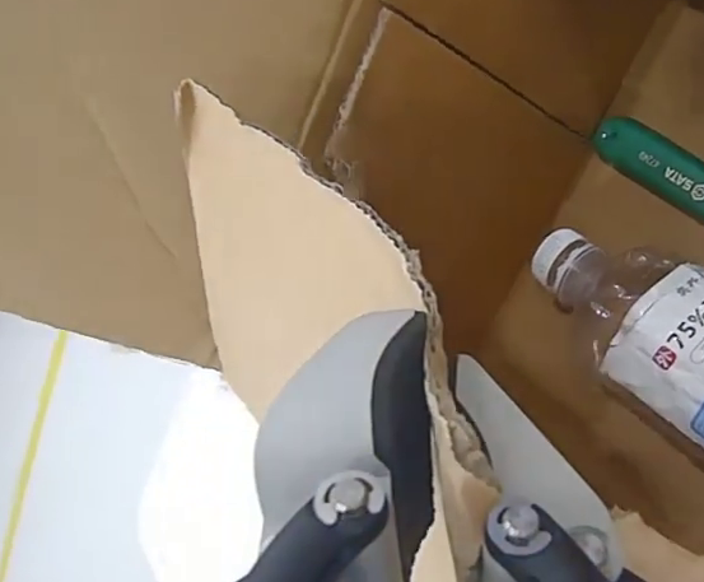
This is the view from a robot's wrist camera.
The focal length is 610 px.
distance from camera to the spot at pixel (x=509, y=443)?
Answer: 0.102 meters
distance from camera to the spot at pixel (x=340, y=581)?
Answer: 0.079 meters
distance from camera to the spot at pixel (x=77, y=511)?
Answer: 2.285 meters
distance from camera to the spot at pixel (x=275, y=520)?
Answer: 0.094 meters
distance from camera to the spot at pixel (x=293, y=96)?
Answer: 0.222 meters
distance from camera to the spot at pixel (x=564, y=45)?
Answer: 0.251 meters
